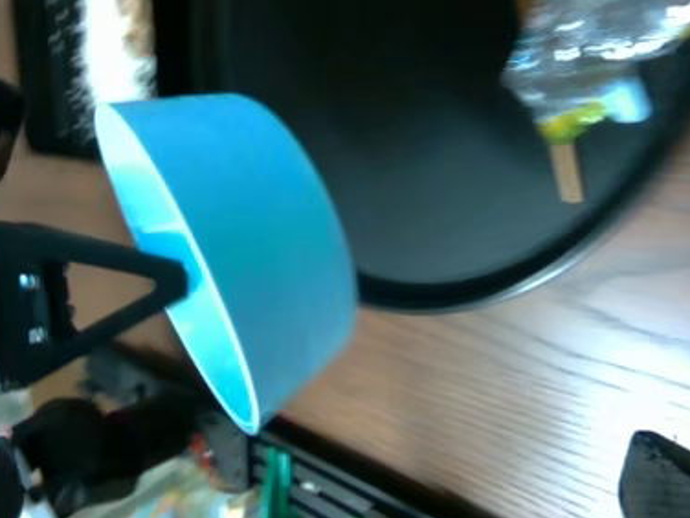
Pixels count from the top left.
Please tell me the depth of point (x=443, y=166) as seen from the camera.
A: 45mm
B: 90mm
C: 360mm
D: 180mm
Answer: C
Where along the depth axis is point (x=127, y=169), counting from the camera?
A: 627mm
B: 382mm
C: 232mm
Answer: C
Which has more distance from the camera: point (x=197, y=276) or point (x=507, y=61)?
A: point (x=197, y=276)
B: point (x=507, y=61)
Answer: B
